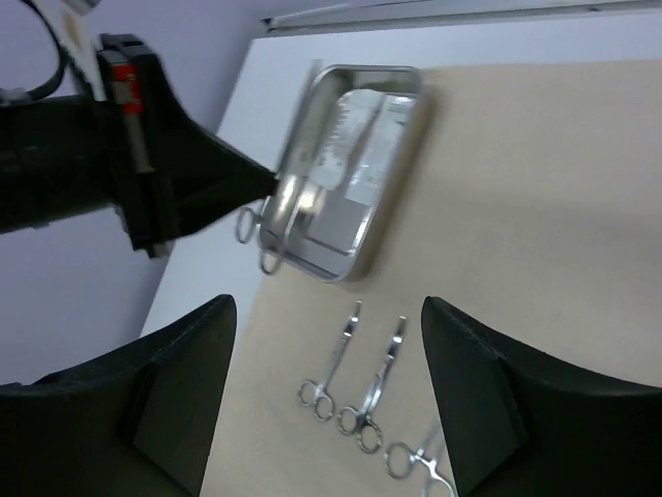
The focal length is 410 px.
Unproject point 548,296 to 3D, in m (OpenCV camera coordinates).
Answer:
(0.176, 0.040, 0.325)

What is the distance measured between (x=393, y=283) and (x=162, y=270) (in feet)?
1.618

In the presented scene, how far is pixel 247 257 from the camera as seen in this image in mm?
573

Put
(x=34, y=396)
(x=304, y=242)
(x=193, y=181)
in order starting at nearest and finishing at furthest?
1. (x=34, y=396)
2. (x=193, y=181)
3. (x=304, y=242)

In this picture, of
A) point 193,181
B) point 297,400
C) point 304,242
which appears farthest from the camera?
point 304,242

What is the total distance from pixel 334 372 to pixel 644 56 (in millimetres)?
393

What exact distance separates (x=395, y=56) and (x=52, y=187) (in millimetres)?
419

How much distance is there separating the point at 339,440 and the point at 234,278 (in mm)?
270

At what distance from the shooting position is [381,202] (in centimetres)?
40.9

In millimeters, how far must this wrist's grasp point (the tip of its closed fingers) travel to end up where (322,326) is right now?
318

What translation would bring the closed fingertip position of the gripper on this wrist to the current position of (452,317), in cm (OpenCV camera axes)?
(3.8, 0.1, -3.4)

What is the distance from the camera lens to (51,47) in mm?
534

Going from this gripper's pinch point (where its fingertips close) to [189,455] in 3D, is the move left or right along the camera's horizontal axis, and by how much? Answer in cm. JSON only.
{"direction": "left", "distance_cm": 3.2}

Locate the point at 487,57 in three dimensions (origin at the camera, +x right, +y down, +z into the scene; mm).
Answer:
(160, -191, 407)

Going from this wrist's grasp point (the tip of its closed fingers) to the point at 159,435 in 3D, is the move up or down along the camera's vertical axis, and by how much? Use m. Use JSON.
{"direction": "down", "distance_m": 0.021}

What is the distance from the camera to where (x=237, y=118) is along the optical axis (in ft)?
2.195

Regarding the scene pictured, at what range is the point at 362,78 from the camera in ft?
1.551

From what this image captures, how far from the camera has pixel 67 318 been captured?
2.137 feet

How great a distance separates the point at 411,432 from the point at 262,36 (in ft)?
2.166

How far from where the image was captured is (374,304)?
0.424 metres

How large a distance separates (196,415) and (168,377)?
0.023 metres

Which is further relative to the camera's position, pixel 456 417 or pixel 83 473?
pixel 456 417

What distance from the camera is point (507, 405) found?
0.246 feet

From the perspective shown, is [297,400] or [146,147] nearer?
[146,147]

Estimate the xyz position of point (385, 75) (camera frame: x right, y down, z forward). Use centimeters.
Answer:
(6.2, -18.7, 44.2)

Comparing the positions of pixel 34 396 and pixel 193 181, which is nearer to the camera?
pixel 34 396

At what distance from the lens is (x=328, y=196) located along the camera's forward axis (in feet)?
1.638
